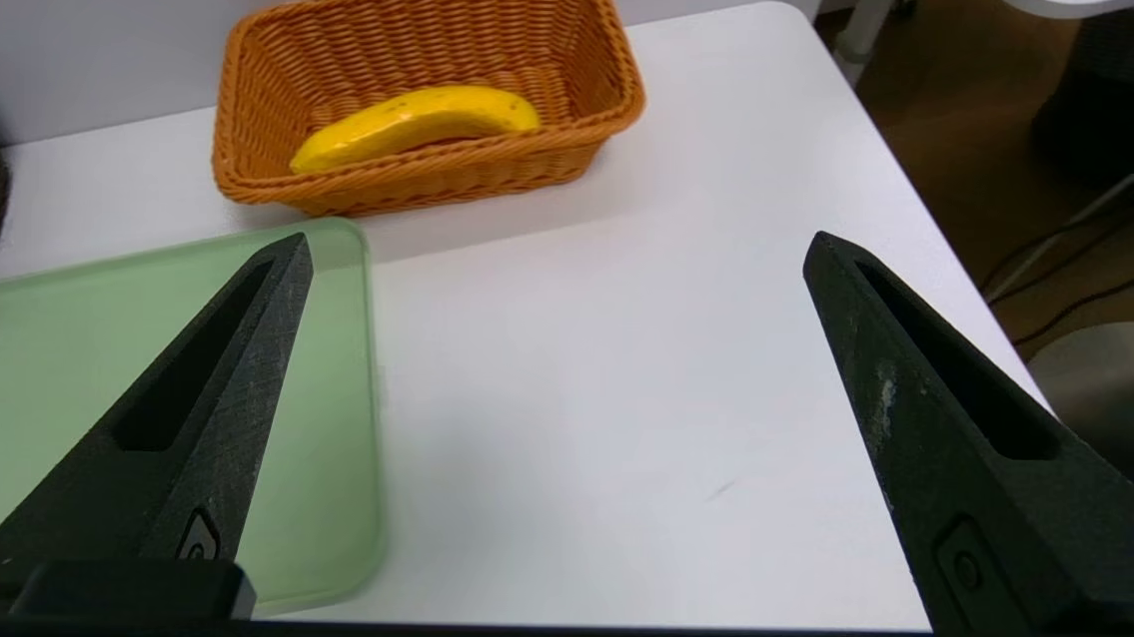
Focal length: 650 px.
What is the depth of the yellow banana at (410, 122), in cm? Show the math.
True size ≈ 17.1 cm
Edge pixels: (302, 144), (526, 100)
Apparent size = √((526 - 302)² + (144 - 100)²) = 228 px
Depth = focal length × true size / apparent size = 650 × 17.1 / 228 = 48.8 cm
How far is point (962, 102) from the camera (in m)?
1.49
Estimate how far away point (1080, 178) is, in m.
1.34
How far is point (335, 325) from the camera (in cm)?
46.0
